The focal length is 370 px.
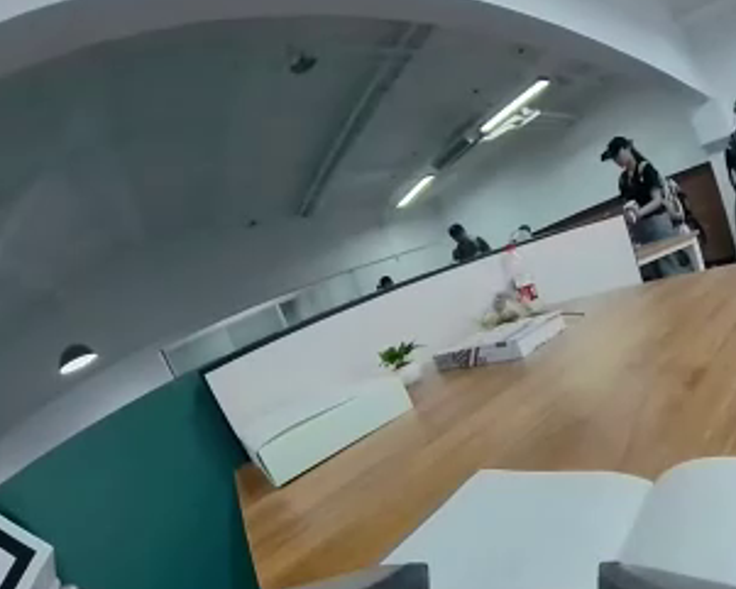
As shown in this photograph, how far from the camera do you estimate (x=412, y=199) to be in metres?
6.52

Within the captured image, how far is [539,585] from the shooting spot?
0.12 meters

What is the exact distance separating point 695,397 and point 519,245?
40.09 inches

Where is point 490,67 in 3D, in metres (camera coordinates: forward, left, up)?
(4.163, -1.244, 2.789)

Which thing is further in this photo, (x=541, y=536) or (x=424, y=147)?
(x=424, y=147)

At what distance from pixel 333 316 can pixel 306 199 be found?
5751mm

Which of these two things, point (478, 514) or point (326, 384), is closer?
point (478, 514)

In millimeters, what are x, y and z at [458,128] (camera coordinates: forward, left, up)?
(5420, -1192, 2502)

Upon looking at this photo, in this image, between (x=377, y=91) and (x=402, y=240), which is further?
(x=402, y=240)

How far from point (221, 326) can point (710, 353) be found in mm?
6386

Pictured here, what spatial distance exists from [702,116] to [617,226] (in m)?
3.74

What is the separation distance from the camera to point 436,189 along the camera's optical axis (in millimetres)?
6315

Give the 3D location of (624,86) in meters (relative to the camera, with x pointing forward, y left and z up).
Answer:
(4.040, -3.082, 3.016)

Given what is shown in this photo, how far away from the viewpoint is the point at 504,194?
555.9 centimetres

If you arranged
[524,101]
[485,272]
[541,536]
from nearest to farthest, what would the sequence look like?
[541,536] → [485,272] → [524,101]

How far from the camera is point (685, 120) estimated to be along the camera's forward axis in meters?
3.45

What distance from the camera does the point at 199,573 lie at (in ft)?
2.38

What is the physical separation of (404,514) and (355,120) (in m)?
4.99

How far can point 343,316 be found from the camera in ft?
3.02

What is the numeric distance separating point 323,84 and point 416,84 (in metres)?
1.05

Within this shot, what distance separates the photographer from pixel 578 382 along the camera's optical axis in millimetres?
351

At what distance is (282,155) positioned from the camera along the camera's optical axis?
5118 millimetres

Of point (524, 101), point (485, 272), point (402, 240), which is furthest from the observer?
point (402, 240)
